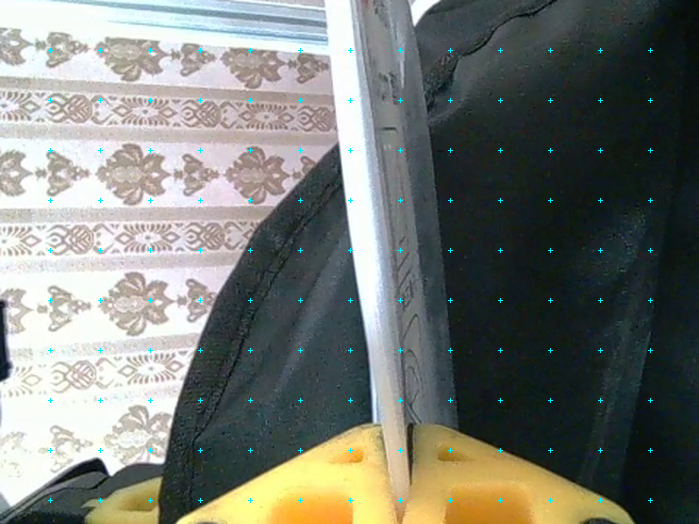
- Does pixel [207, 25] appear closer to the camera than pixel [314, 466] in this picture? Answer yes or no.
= no
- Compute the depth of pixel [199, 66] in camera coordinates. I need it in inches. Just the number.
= 26.2
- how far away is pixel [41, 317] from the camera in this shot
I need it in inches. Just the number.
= 23.8
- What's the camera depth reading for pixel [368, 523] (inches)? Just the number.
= 2.6
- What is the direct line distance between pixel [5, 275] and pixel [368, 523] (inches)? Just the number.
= 25.1
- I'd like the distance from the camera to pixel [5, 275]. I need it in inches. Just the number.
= 23.6
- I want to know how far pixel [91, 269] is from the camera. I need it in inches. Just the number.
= 24.5
